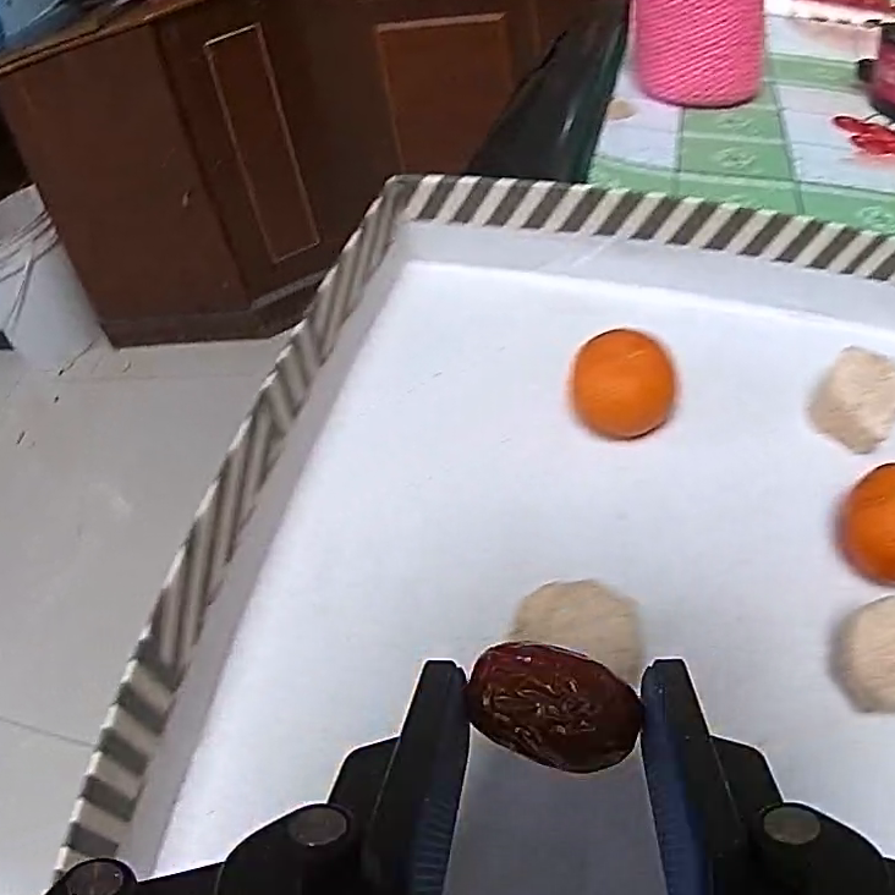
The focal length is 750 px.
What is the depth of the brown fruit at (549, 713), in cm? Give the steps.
Real size ≈ 1.9 cm
Edge pixels: (530, 759), (576, 653)
Apparent size = √((576 - 530)² + (759 - 653)²) = 116 px
Distance = focal length · real size / apparent size = 750 · 1.9 / 116 = 12.3 cm
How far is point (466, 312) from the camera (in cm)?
24.8
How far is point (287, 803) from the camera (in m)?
0.148
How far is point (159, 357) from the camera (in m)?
1.476
